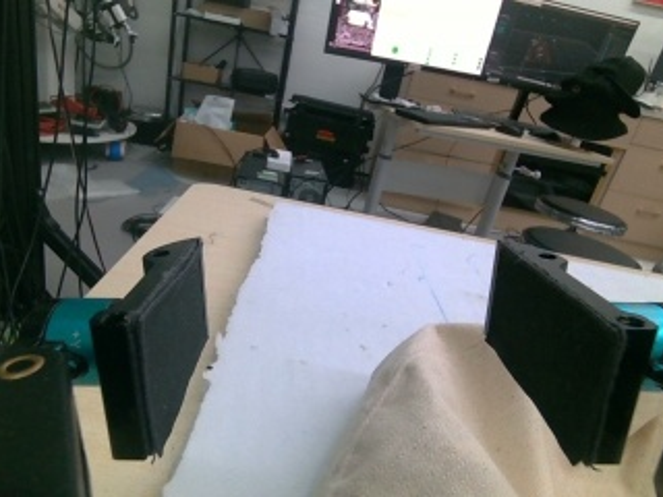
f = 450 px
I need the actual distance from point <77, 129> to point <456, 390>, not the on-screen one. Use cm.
roughly 247.2 cm
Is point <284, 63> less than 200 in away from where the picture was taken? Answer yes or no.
yes
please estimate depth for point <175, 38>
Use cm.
Close to 271.2 cm.
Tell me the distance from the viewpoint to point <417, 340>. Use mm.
184 mm from the camera.
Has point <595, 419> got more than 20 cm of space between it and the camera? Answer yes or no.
no
